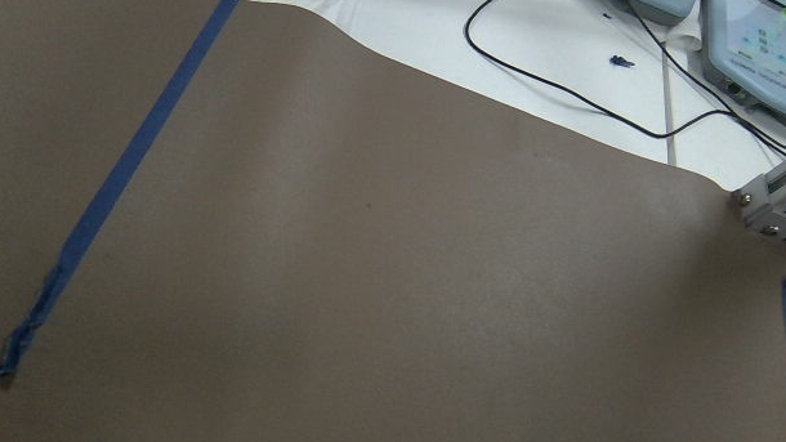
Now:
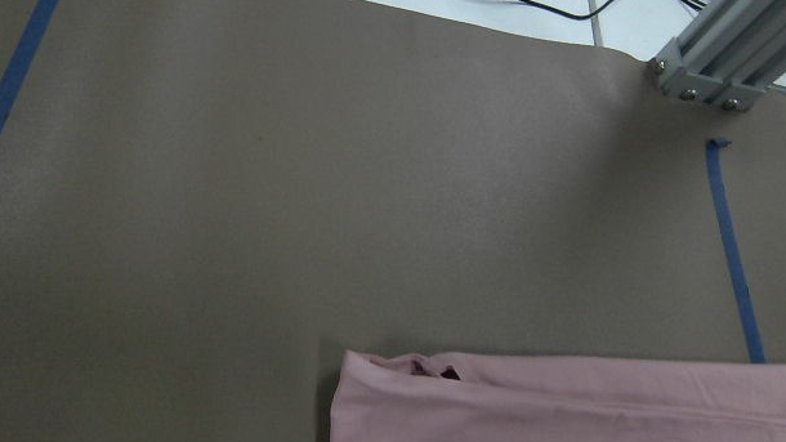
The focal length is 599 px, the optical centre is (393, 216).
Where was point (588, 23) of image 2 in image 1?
[663, 142]
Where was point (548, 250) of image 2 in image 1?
[625, 360]
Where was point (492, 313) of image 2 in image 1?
[567, 414]
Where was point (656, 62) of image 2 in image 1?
[741, 194]
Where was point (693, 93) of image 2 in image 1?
[775, 230]
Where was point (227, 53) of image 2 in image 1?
[349, 121]
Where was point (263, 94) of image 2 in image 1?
[376, 164]
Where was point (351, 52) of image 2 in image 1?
[459, 138]
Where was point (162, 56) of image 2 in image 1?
[292, 114]
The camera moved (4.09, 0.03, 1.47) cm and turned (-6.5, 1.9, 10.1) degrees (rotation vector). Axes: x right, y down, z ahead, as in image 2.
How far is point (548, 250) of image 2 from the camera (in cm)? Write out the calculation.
Same point in image 1: (625, 360)
Lens distortion: small
With the camera's turn undone = (625, 360) rotated by (6.5, -1.9, -10.1) degrees = (614, 249)
Shift in x = 614 - 548 = 66 px
Pixels from centre = 614 - 393 = 221 px
Depth = (focal length * move right - pixels from centre * move ahead) / shift = (599 * 4.09 - 221 * 1.47) / 66 = (2449.91 - 324.87) / 66 = 2125.04 / 66 = 32.2 cm
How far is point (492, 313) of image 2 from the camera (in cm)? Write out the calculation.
Same point in image 1: (567, 414)
Lens distortion: small
With the camera's turn undone = (567, 414) rotated by (6.5, -1.9, -10.1) degrees = (566, 310)
Shift in x = 566 - 492 = 74 px
Pixels from centre = 566 - 393 = 173 px
Depth = (focal length * move right - pixels from centre * move ahead) / shift = (599 * 4.09 - 173 * 1.47) / 74 = (2449.91 - 254.31) / 74 = 2195.6 / 74 = 29.7 cm
